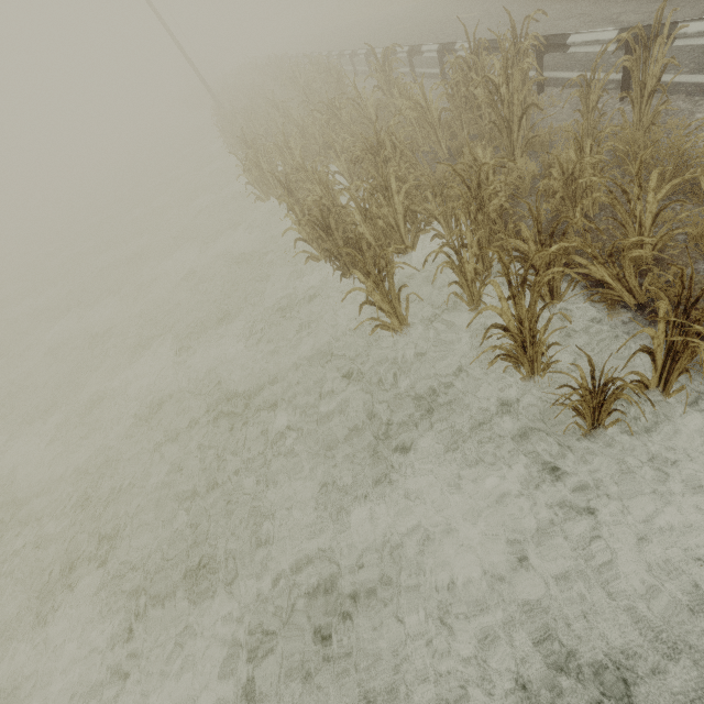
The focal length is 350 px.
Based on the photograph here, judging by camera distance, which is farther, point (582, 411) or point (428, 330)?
point (428, 330)

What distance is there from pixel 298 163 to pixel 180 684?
898cm

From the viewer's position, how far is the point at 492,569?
3.33m

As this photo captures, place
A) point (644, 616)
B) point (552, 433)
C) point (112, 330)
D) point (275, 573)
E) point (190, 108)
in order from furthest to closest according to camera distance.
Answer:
1. point (190, 108)
2. point (112, 330)
3. point (275, 573)
4. point (552, 433)
5. point (644, 616)

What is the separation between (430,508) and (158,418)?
5822 millimetres

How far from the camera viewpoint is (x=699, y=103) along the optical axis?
537 cm

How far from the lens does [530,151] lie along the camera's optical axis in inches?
257

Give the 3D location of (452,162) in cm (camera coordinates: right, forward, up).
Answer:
(215, 754, 406)

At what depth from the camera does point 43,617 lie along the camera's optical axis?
5.28 meters

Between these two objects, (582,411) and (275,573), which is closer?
(582,411)

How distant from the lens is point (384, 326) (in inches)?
207

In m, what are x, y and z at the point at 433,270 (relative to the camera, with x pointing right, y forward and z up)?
(1.48, 6.34, 1.48)

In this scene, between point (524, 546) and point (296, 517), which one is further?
point (296, 517)

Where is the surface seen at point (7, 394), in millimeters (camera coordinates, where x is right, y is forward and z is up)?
(-11374, 11609, -1397)

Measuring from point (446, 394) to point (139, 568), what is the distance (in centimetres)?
505

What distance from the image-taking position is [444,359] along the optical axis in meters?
5.04

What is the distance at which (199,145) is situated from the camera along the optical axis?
84.2 ft

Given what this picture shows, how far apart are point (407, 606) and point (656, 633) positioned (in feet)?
6.42

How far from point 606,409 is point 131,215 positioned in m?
25.2

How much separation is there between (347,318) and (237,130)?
14686 mm

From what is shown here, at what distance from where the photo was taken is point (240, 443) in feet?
18.9

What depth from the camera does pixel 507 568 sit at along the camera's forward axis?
329cm

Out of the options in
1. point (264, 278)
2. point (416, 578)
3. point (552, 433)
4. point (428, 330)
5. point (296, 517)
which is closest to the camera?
point (416, 578)
